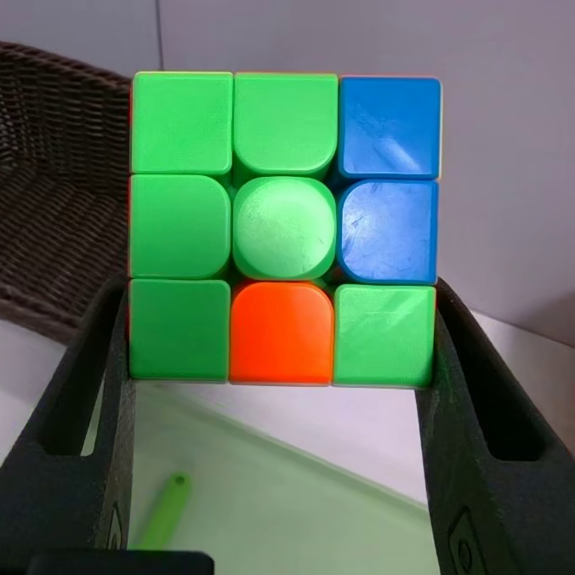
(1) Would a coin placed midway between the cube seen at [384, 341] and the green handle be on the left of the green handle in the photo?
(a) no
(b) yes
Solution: (a) no
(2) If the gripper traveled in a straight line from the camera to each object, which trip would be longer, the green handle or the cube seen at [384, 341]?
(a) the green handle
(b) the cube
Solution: (a) the green handle
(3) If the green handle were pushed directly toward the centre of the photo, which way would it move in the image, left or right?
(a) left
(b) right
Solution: (b) right
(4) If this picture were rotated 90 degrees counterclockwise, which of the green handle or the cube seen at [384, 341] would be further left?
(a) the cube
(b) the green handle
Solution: (a) the cube
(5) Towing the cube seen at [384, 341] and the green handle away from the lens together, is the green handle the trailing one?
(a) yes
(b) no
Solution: (b) no
